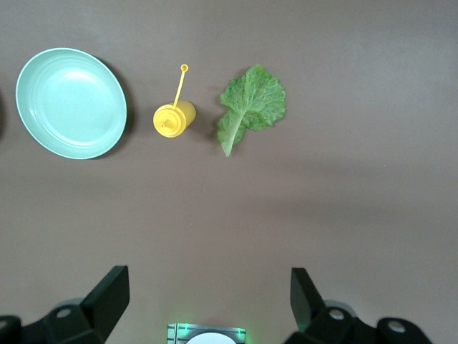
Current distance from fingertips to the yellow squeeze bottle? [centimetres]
27.4 cm

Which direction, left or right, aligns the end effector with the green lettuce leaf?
Right

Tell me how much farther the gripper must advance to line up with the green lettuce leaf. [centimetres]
36.8 cm

